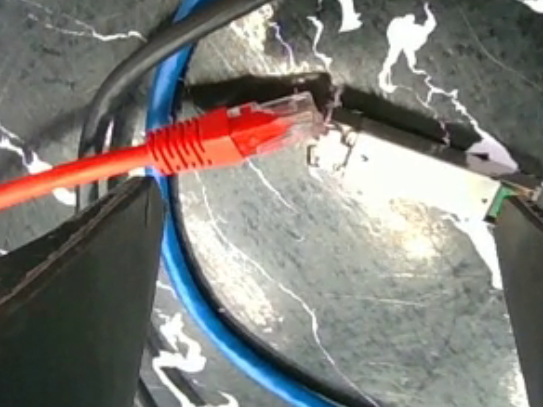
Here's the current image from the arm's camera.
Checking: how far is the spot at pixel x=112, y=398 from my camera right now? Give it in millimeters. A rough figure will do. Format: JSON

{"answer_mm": 136}

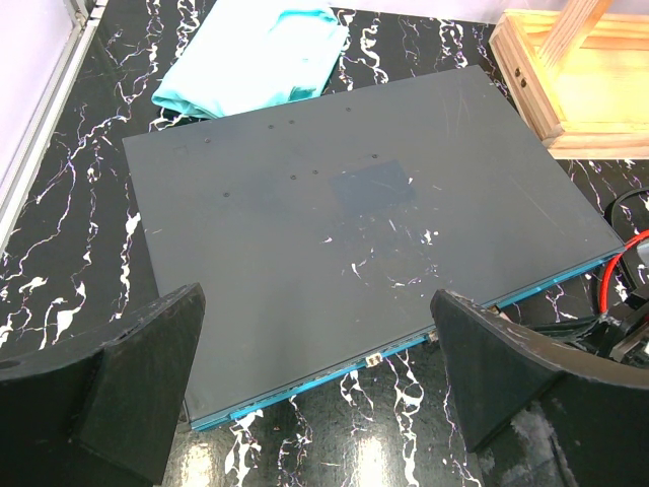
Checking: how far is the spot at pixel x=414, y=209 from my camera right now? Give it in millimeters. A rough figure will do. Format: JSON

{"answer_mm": 391}

